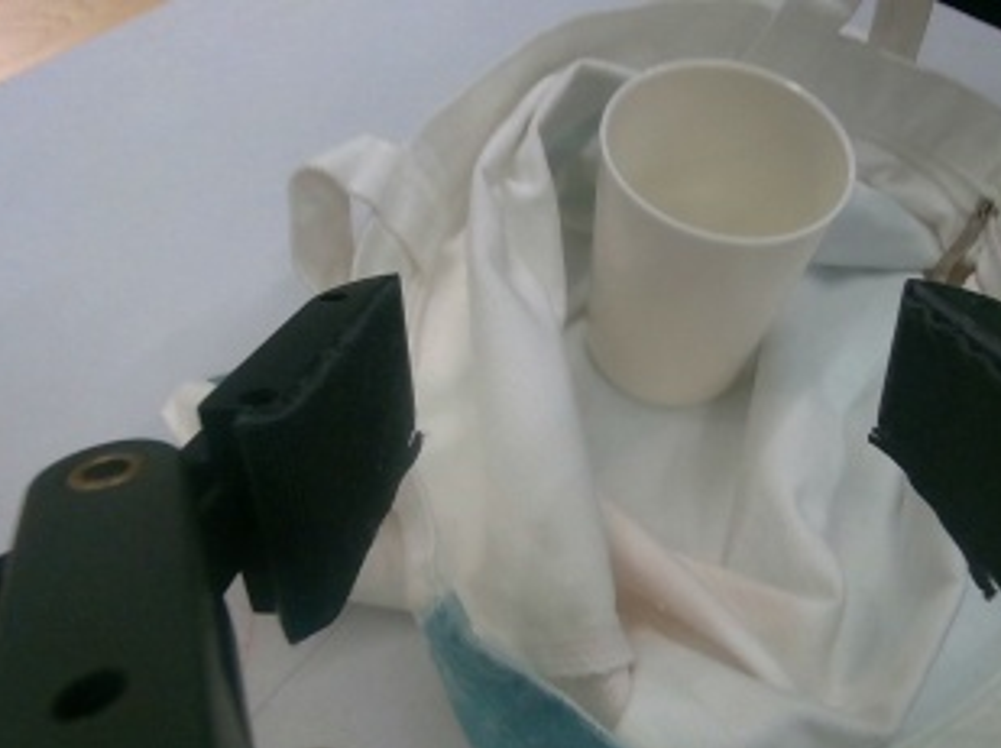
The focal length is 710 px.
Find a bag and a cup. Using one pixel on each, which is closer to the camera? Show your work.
Bag: at (675, 574), depth ~ 18.9 cm
Cup: at (730, 160), depth ~ 25.2 cm
Depths: 18.9 < 25.2
Closer: bag
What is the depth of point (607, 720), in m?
0.15
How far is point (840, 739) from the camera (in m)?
0.16
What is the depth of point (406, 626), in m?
0.22
